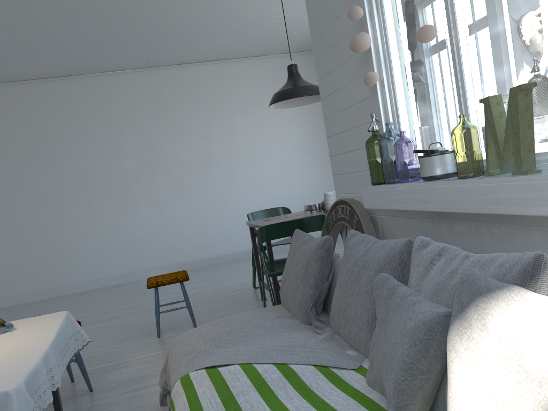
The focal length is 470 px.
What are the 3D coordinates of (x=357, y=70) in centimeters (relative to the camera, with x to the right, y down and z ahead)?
(53, -91, 301)

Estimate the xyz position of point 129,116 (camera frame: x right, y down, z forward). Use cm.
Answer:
(-255, -171, 835)

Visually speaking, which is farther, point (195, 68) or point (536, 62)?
point (195, 68)

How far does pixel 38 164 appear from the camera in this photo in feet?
26.3

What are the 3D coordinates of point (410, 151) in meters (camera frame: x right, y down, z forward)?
(2.83, -1.30, 9.86)

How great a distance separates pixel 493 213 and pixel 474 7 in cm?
90

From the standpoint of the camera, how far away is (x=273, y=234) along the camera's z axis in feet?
13.3

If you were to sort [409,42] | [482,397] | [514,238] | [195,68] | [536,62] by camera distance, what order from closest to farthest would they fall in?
[482,397] → [536,62] → [514,238] → [409,42] → [195,68]

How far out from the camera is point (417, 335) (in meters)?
1.40

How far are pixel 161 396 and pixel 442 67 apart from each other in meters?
2.61

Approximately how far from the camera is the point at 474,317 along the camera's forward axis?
121 centimetres

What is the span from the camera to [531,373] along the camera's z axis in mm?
1058

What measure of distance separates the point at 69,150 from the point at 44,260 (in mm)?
1931

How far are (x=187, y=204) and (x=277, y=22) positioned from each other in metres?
3.50

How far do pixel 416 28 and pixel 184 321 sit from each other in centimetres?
383

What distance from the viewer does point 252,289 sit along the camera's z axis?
6132mm

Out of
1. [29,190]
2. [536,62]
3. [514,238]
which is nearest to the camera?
[536,62]

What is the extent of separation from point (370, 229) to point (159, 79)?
6.53 m

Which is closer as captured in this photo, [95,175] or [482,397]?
[482,397]

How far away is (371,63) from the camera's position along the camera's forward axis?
110 inches

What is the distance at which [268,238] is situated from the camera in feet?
13.3

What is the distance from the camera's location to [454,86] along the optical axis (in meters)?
2.22

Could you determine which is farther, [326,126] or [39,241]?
[39,241]
